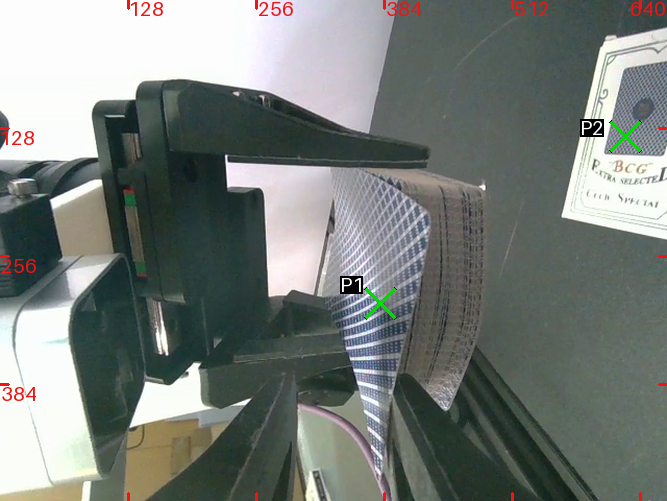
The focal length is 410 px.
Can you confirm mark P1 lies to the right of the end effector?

yep

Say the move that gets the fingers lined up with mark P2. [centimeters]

right: 13.5 cm, then up: 3.7 cm

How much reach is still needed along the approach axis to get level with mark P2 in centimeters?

12.7 cm

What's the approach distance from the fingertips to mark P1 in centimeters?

2.3 cm

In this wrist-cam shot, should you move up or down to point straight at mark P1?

up

